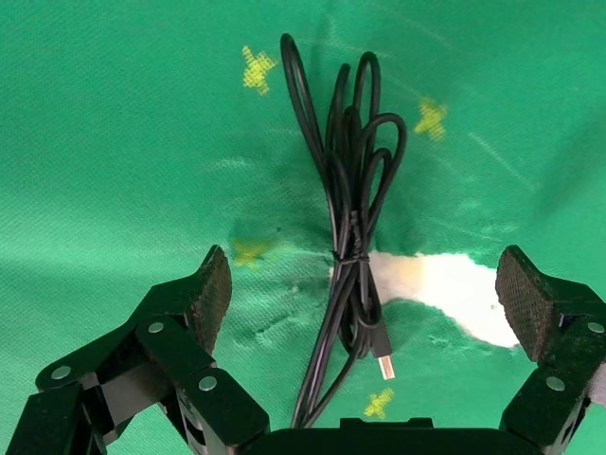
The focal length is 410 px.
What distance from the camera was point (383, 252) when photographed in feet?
0.544

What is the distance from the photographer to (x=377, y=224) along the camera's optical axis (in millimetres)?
164

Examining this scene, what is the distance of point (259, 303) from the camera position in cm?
16.7

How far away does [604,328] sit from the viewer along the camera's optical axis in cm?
9.2

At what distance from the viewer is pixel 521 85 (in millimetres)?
153

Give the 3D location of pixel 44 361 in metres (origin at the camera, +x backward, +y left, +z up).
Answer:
(-0.174, 0.104, -0.054)

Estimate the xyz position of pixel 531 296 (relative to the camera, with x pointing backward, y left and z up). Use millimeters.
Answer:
(-118, -68, -21)

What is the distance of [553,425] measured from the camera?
0.222 feet

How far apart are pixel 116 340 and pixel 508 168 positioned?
14.9 centimetres

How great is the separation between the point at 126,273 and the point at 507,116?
161 millimetres

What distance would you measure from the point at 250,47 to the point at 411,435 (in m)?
0.134

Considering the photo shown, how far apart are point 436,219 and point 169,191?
0.104 m

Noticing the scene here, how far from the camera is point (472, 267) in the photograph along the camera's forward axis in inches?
6.58

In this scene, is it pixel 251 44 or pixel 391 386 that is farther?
pixel 391 386

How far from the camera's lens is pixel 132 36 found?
5.87 inches

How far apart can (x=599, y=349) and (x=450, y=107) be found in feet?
0.332

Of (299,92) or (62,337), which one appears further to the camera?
(62,337)

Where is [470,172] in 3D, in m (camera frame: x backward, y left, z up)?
(-0.160, -0.067, 0.022)

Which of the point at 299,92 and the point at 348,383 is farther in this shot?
the point at 348,383

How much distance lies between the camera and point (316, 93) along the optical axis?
154mm

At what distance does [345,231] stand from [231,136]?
5.5cm
